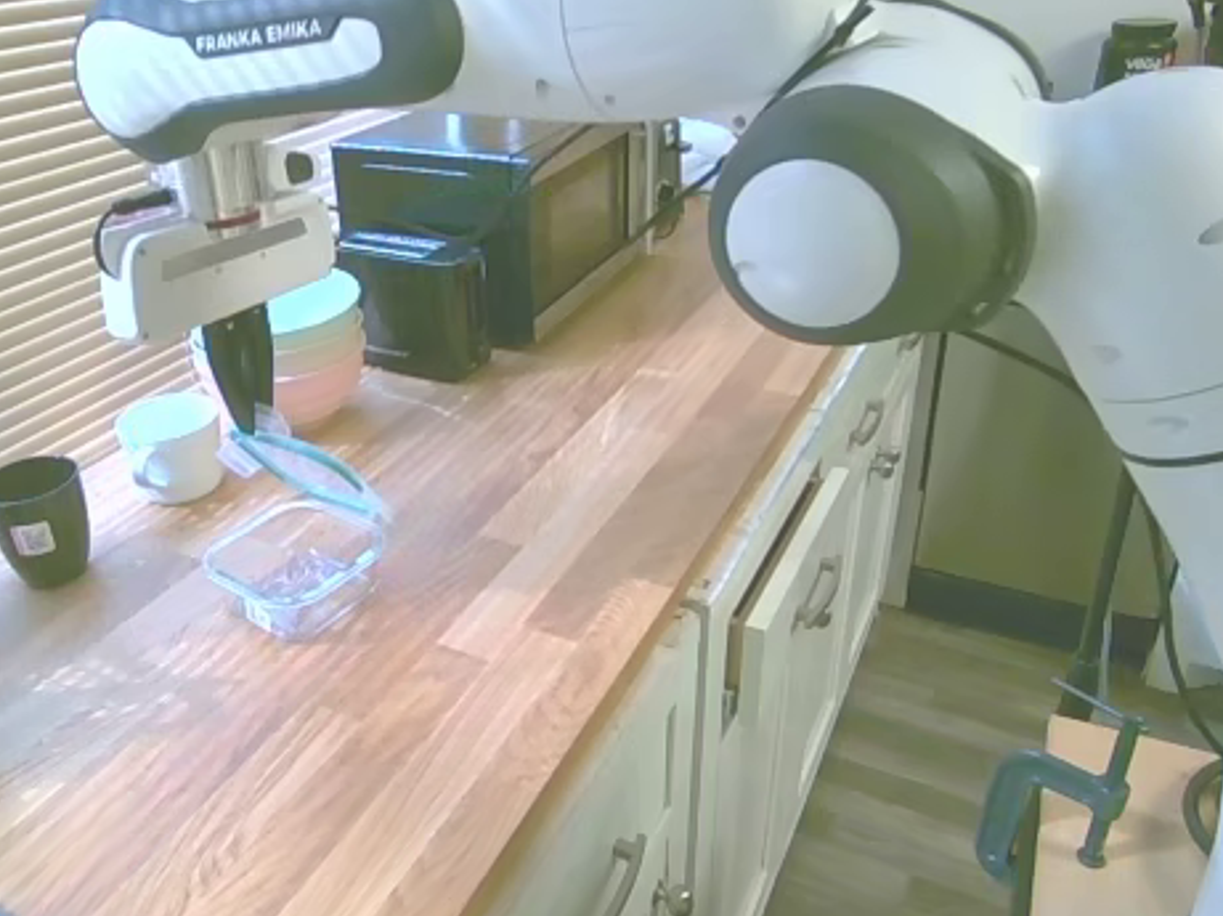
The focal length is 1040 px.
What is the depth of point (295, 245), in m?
0.80
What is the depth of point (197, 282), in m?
0.73
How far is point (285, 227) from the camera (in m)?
0.80
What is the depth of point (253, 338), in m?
0.79
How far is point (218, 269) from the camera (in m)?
0.75
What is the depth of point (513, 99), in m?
0.52
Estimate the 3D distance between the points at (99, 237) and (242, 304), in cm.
12.8
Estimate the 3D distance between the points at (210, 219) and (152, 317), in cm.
8.2
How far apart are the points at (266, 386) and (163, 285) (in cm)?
13.1
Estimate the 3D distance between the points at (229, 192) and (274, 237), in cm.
7.7
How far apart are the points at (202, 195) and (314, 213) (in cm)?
11.7
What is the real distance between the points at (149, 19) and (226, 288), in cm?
23.4
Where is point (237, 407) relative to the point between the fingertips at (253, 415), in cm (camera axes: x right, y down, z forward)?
-1.0, -0.6, -0.9
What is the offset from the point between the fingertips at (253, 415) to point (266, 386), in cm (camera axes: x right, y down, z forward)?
1.2, -2.3, -0.9
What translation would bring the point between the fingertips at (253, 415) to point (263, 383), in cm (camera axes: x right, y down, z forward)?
1.1, -2.5, -1.1
